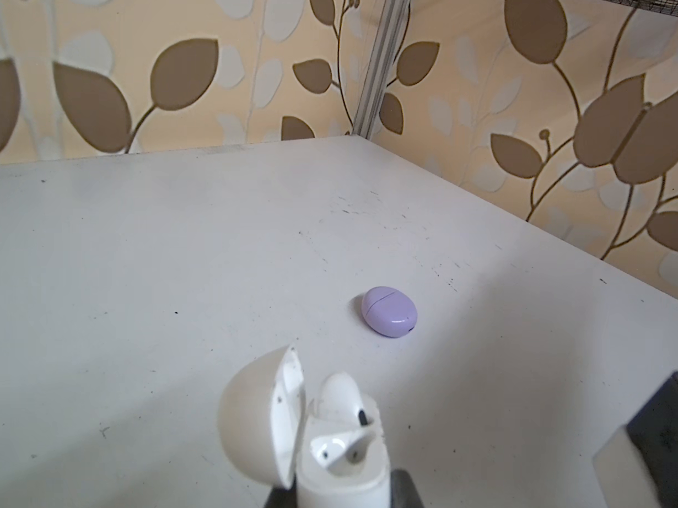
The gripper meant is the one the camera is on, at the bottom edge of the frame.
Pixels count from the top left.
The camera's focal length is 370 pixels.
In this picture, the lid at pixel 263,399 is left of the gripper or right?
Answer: left
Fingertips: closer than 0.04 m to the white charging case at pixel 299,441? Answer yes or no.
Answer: yes
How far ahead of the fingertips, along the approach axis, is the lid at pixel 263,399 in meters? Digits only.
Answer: 0.006
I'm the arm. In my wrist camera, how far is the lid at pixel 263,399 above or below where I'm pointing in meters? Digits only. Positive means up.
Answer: 0.024
